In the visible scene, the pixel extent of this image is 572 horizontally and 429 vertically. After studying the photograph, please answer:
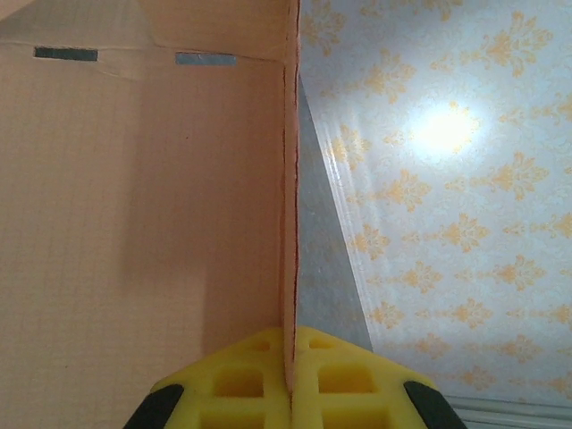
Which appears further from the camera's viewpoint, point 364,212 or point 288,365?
point 364,212

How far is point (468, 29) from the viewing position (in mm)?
345

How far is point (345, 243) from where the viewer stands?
0.513 metres

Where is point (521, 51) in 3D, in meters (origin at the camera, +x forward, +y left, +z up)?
(0.342, -0.229, 0.158)

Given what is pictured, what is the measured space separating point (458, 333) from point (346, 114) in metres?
0.383

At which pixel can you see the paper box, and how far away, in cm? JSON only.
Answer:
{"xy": [135, 197], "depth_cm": 12.4}

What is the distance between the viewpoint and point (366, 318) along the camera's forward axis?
22.71 inches

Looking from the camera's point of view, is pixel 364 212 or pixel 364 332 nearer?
pixel 364 212

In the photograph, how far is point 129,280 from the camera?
119 mm

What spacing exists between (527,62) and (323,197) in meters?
0.253

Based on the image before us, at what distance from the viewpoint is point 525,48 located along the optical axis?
0.340 metres

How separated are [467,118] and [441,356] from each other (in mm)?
394

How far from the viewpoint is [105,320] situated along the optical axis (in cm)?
11.7

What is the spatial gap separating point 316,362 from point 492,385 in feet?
2.144

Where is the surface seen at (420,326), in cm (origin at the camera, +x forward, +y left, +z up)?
(55.4, -20.8, -18.3)

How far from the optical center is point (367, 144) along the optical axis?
0.432 metres

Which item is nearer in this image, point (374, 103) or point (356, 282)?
point (374, 103)

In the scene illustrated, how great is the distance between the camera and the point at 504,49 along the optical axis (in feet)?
1.133
